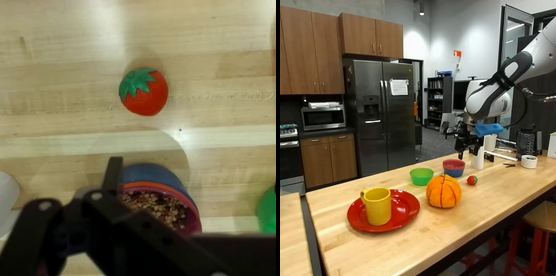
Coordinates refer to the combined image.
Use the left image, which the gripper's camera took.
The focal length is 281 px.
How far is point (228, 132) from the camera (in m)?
0.304
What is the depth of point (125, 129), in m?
0.303
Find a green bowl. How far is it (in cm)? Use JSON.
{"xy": [272, 211], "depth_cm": 31.6}
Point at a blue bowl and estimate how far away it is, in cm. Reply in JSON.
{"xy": [149, 173], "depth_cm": 29.6}
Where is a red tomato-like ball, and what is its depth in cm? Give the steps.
Position in the image: (149, 95)
Opposite edges: (119, 84), (167, 98)
Size in the image = √((167 - 119)² + (98 - 84)²) = 50 px
Actual size ≈ 4.4 cm
Depth = focal length × actual size / size in the image = 281 × 4.4 / 50 = 24.7 cm
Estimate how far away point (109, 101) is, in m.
0.288
